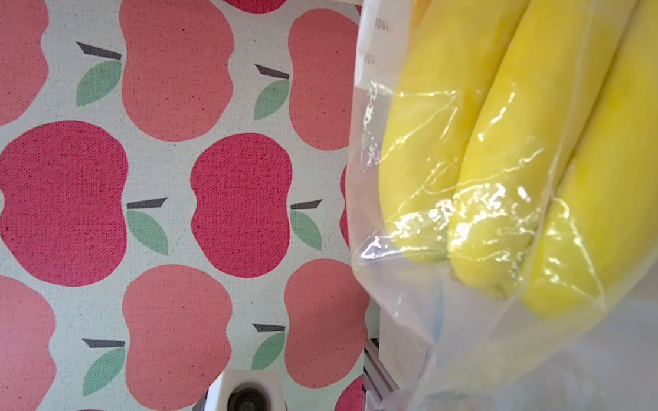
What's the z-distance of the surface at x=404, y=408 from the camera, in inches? 3.6 inches
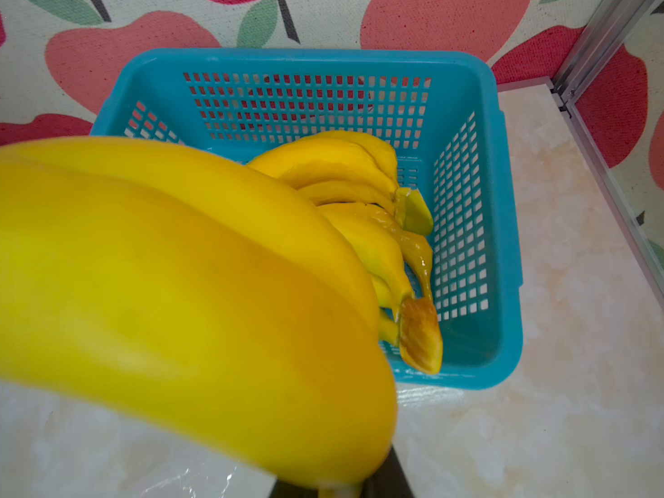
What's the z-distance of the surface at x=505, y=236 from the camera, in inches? 8.3 inches
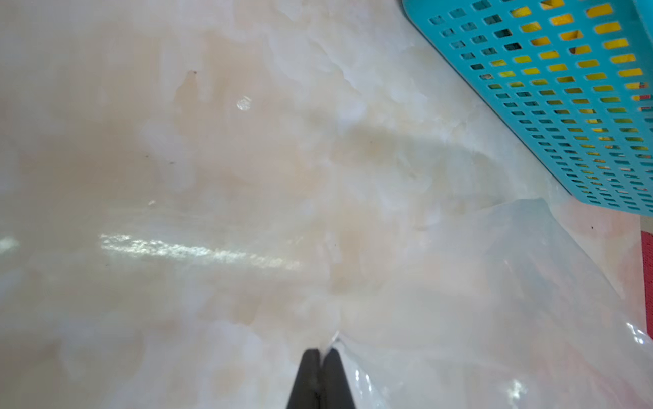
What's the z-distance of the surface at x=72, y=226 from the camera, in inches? 4.0 inches
